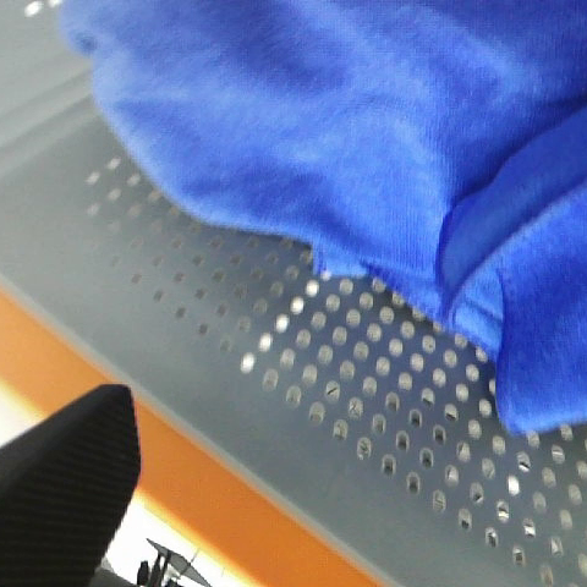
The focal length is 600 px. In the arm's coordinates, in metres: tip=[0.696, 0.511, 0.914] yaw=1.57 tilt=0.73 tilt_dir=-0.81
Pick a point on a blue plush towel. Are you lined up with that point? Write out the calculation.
Blue plush towel: at (475, 158)
Going straight down, the gripper lands at: (502, 241)
Error right in the picture ≈ -0.025 m
Error up in the picture ≈ -0.009 m, after correcting for the viewing angle (in raw pixels, the point is above the landing spot)
Picture right, in the arm's axes = (cos(yaw), sin(yaw)) = (cos(1.57), sin(1.57)) = (0.001, 1.000)
Picture up, in the arm's axes = (-sin(yaw), cos(yaw)) = (-1.000, 0.001)
Move = error right × picture right + error up × picture up = -0.025 × (0.001, 1.000) + (-0.009) × (-1.000, 0.001) = (0.009, -0.025) m
Target = tip + move = (0.696, 0.511) + (0.009, -0.025) = (0.705, 0.486) m
Distance to move = √(0.009² + (-0.025)²) = 0.027 m
Lined up (within 0.02 m)? 0.027 ≥ 0.02, so no
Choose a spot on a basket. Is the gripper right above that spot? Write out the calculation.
Basket: at (389, 415)
Going straight down, the gripper lands at: (502, 241)
Error right in the picture ≈ -0.020 m
Error up in the picture ≈ -0.087 m
Picture right, in the arm's axes = (cos(yaw), sin(yaw)) = (cos(1.57), sin(1.57)) = (0.001, 1.000)
Picture up, in the arm's axes = (-sin(yaw), cos(yaw)) = (-1.000, 0.001)
Move = error right × picture right + error up × picture up = -0.020 × (0.001, 1.000) + (-0.087) × (-1.000, 0.001) = (0.087, -0.020) m
Target = tip + move = (0.696, 0.511) + (0.087, -0.020) = (0.783, 0.491) m
Distance to move = √(0.087² + (-0.020)²) = 0.089 m
Lined up (within 0.02 m)? 0.089 ≥ 0.02, so no
